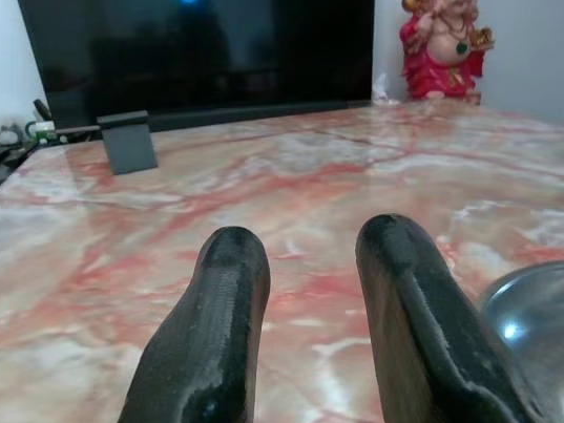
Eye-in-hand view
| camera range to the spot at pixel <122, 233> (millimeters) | 437 |
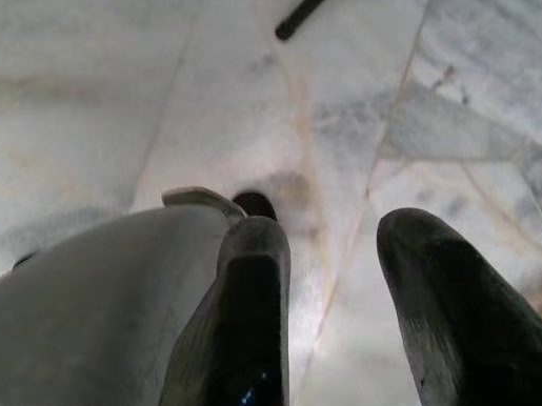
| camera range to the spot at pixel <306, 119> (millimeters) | 627 |
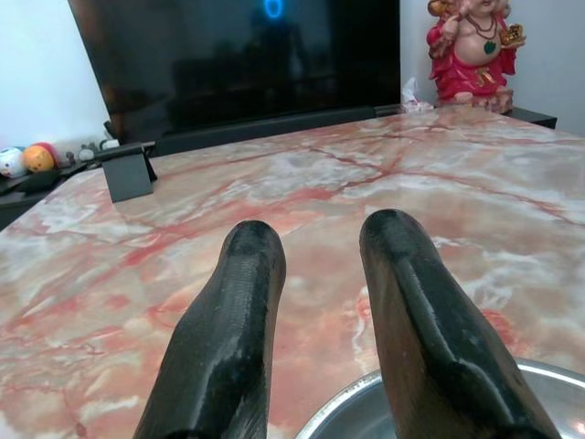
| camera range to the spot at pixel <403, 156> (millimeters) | 577 |
